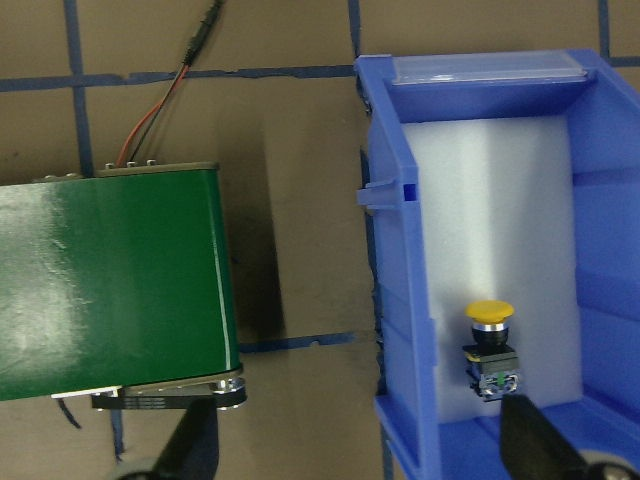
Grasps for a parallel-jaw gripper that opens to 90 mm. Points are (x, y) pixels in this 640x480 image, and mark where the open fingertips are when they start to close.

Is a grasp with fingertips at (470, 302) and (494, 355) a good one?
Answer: No

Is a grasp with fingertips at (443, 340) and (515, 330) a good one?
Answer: Yes

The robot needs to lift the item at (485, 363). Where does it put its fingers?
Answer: [[449, 349], [513, 342]]

